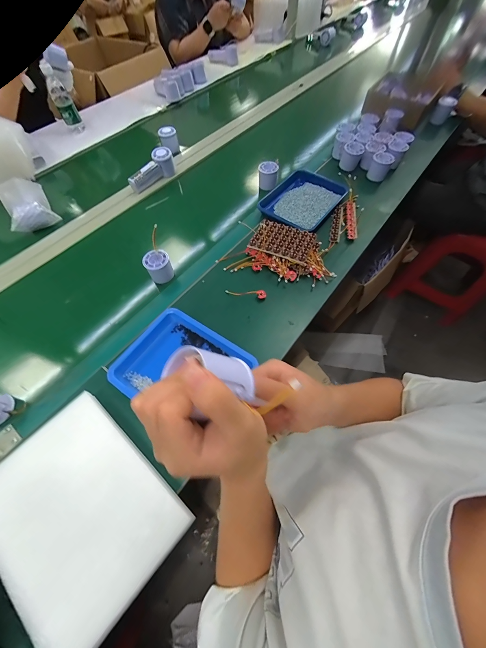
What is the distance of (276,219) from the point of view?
1.987ft

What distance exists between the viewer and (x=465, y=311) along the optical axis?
49.19 inches

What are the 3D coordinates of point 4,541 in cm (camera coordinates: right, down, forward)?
(-30.5, 27.8, 31.5)

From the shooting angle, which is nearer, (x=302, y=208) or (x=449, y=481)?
(x=449, y=481)

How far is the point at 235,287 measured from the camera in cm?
53.7

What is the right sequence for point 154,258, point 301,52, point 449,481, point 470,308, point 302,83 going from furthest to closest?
point 301,52 → point 470,308 → point 302,83 → point 154,258 → point 449,481

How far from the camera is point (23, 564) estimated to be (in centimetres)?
31.0

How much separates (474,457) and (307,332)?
1.106 metres

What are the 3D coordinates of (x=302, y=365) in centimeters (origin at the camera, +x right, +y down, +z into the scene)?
(17.3, 12.1, 72.2)

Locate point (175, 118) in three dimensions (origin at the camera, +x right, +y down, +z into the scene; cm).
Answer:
(-30.4, -92.2, 110.7)

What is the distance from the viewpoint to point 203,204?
6.682ft

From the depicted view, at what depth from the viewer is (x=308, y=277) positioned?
1.793 feet

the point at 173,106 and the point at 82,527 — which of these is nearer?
the point at 82,527

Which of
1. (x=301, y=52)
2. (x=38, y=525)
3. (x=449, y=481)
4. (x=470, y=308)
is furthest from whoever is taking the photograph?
(x=301, y=52)

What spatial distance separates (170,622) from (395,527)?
1.149 metres

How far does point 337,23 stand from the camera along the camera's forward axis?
1.692 metres

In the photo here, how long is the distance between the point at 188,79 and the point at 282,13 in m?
0.897

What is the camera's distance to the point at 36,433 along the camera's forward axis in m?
0.410

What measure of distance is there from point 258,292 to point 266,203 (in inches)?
14.18

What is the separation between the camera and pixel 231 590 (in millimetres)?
251

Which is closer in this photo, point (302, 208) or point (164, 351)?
point (164, 351)

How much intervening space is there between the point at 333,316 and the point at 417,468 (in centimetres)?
77.3

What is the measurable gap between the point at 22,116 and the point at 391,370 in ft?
5.959
